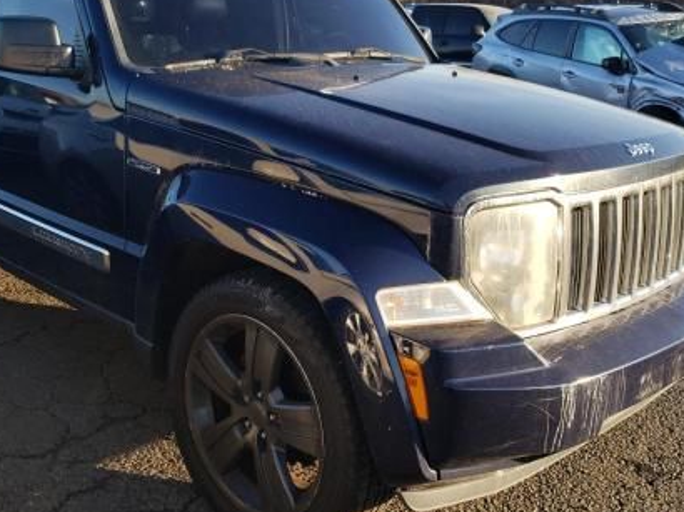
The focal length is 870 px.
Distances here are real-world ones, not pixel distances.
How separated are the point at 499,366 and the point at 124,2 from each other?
6.65 feet

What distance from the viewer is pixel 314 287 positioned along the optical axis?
238 centimetres

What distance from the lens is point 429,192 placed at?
7.56 feet

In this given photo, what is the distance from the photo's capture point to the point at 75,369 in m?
4.04

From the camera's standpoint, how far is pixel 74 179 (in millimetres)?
3318

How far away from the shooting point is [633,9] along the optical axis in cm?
1079

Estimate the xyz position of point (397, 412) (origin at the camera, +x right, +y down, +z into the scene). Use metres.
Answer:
(0.14, 0.40, 2.24)

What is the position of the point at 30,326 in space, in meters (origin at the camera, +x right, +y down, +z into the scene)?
(-1.64, 0.37, 4.52)

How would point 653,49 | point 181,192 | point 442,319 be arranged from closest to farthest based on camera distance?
point 442,319 < point 181,192 < point 653,49

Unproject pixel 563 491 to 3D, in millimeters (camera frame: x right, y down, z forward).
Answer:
(789, 842, 3188)

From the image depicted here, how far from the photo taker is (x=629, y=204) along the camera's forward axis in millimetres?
2731

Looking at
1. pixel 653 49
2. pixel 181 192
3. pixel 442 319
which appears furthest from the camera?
pixel 653 49

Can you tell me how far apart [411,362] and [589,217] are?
751 millimetres

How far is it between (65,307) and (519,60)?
761 centimetres

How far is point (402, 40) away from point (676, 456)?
2171mm

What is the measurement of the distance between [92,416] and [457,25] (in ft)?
49.0

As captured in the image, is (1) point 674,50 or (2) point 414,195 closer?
(2) point 414,195

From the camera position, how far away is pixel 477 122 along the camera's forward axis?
9.12 feet

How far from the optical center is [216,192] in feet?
8.88

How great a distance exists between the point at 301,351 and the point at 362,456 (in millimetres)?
332

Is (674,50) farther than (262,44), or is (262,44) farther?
(674,50)

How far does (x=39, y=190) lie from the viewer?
3511 millimetres

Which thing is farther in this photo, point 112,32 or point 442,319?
point 112,32
